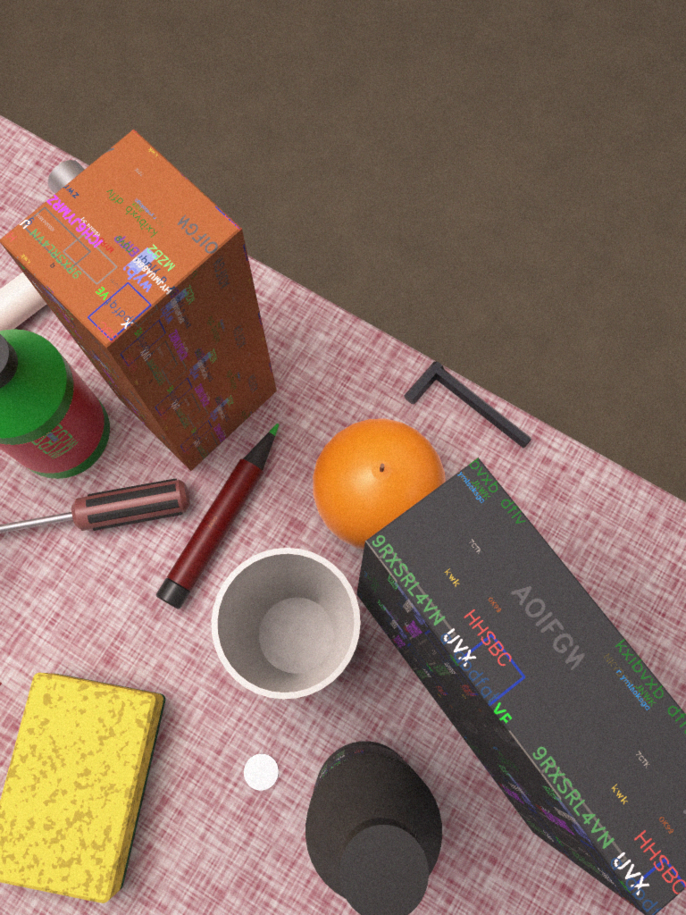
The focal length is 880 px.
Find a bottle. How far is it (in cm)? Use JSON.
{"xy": [373, 829], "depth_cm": 29.7}
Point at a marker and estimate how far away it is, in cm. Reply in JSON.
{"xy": [215, 524], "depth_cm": 54.0}
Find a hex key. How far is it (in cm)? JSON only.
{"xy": [466, 397], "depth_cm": 57.2}
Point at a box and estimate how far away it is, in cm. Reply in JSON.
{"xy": [153, 295], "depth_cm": 36.7}
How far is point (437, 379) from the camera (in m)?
0.578
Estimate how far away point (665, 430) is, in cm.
130.8
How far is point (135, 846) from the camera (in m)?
0.509
